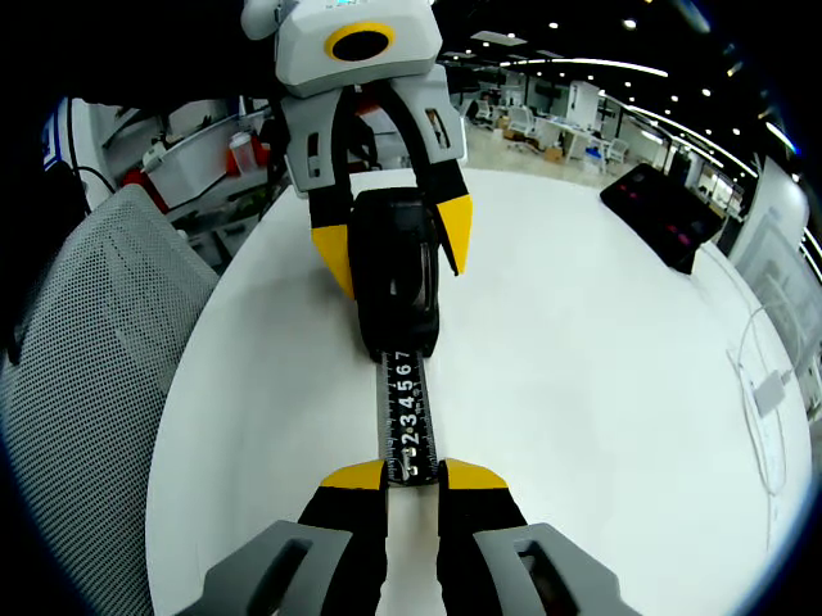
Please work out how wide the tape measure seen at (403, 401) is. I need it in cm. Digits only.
2.3
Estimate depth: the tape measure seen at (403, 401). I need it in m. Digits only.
0.137
